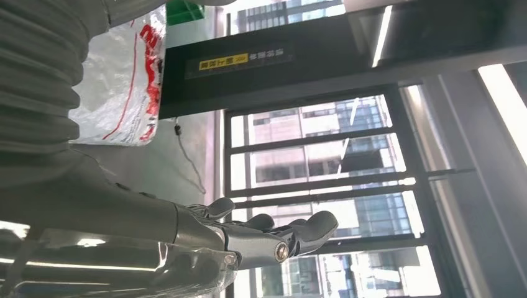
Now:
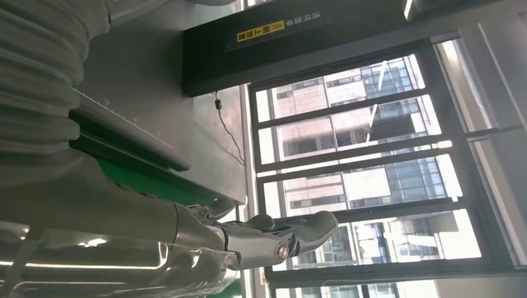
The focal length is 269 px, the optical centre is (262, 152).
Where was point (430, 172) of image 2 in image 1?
[397, 206]
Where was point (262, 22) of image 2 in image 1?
[226, 53]
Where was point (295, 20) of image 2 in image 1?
[258, 55]
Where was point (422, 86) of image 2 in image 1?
[390, 125]
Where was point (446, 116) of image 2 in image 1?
[410, 154]
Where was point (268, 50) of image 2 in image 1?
[230, 81]
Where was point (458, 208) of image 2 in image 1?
[420, 244]
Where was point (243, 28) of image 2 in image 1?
[207, 57]
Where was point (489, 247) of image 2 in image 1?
[447, 284]
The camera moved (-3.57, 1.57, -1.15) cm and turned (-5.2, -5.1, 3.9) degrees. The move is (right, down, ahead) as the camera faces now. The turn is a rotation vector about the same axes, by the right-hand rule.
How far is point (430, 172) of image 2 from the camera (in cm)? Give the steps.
Match in image 1: (397, 206)
Lens distortion: small
Corrected for the turn = (397, 206) rotated by (5.2, 5.1, -3.9) degrees = (429, 173)
Parallax in x = 429 − 430 = -1 px, too small to triangulate
Depth ≈ 222.6 cm
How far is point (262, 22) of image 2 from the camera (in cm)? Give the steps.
Match in image 1: (226, 53)
Lens distortion: small
Corrected for the turn = (226, 53) rotated by (5.2, 5.1, -3.9) degrees = (242, 27)
Parallax in x = 242 − 262 = -20 px
Pixels from centre = 242 − 262 = -20 px
Depth = (focal length × move right − pixels from centre × move ahead) ÷ parallax = (269 × (-3.57) − (-20) × (-1.15)) ÷ (-20) = (-960.33 − 23) ÷ (-20) = -983.33 ÷ (-20) = 49.2 cm
